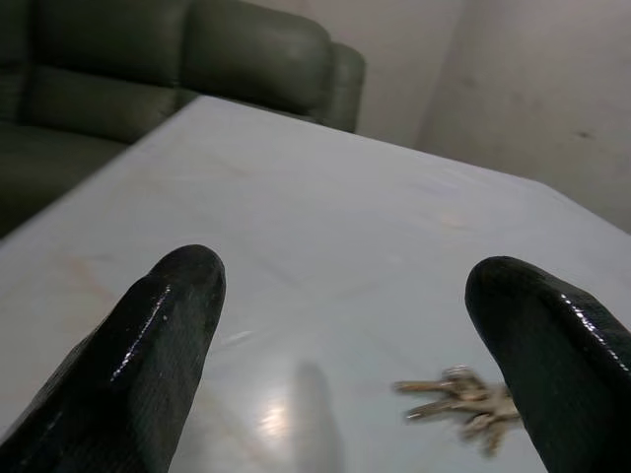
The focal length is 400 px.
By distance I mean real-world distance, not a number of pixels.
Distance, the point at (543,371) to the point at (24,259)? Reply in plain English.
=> The Euclidean distance from the point at (543,371) to the point at (24,259) measures 11.5 in.
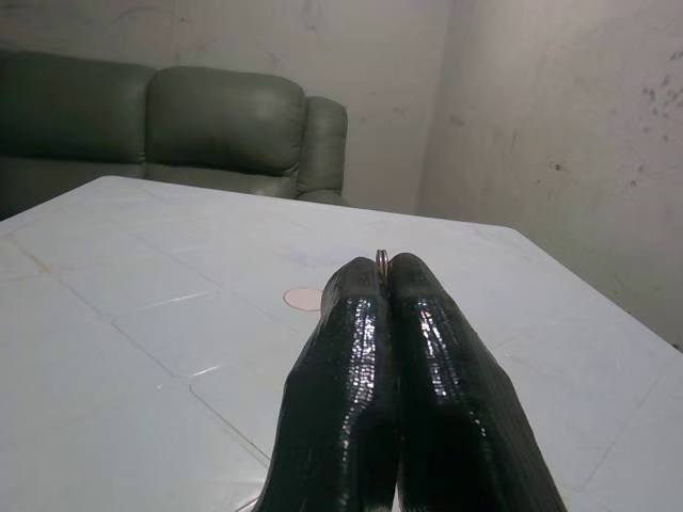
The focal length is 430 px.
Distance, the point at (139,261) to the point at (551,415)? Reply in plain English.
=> The Euclidean distance from the point at (139,261) to the point at (551,415) measures 17.1 in.
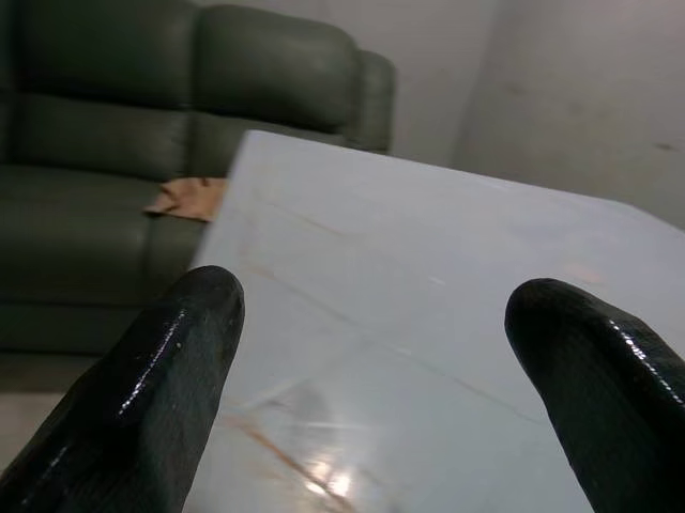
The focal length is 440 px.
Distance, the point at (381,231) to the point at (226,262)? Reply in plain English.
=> The Euclidean distance from the point at (381,231) to the point at (226,262) measures 7.3 in.
